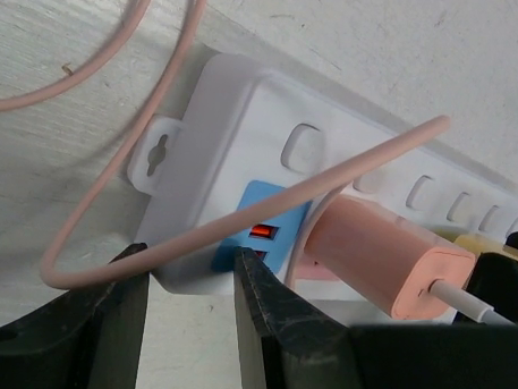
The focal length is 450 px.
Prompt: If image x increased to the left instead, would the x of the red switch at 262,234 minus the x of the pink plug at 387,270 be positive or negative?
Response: positive

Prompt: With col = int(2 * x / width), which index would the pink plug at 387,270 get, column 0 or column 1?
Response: column 1

